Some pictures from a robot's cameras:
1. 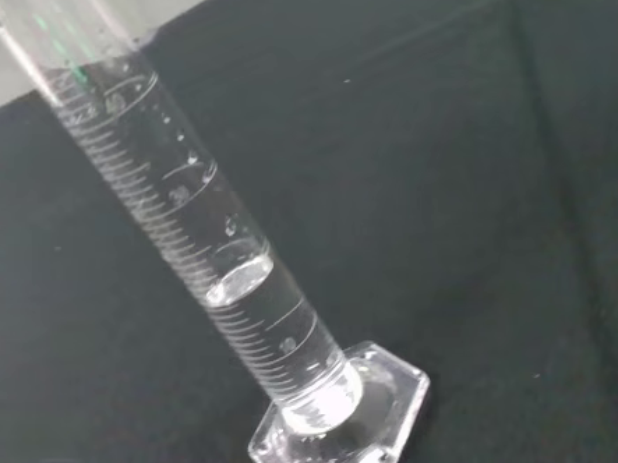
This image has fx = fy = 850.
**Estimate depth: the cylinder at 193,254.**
23.3 cm

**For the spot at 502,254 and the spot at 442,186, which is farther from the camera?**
The spot at 442,186

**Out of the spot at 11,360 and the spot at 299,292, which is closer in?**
The spot at 299,292

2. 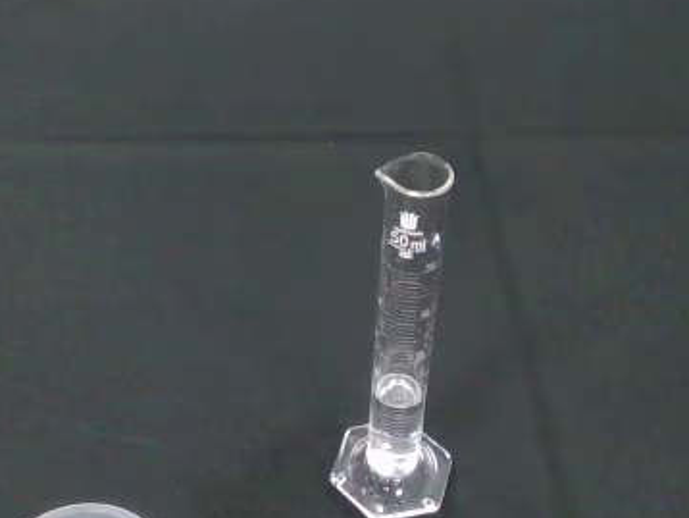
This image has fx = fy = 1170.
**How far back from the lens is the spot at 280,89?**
84.6 cm

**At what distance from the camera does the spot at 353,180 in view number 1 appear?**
40.6 cm

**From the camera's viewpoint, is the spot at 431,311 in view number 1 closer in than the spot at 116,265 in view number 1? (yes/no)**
Yes

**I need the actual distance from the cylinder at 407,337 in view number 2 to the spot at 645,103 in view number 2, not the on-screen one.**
40.5 cm

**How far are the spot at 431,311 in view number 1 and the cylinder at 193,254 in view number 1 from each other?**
10.5 cm

